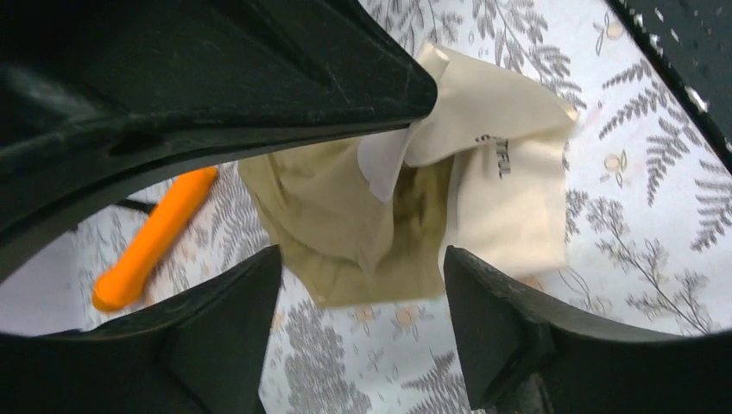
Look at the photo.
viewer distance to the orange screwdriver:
41 cm
